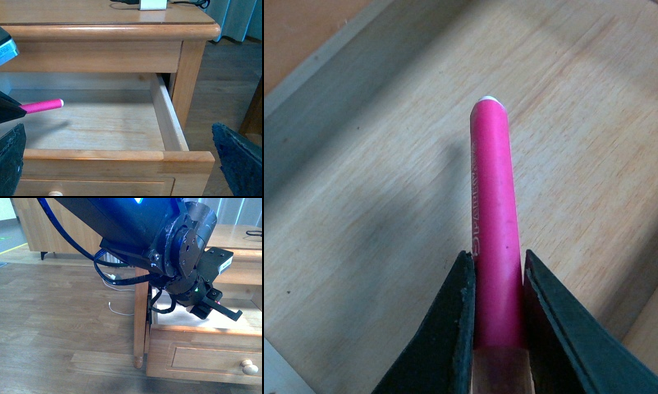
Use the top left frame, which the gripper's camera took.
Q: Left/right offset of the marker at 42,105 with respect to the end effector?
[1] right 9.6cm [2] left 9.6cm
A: 2
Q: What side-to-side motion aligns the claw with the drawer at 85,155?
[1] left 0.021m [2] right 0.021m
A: 1
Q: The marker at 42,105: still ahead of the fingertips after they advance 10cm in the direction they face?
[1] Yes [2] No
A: 1
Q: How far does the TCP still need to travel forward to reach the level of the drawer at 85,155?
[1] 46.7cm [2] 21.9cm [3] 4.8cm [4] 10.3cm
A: 4
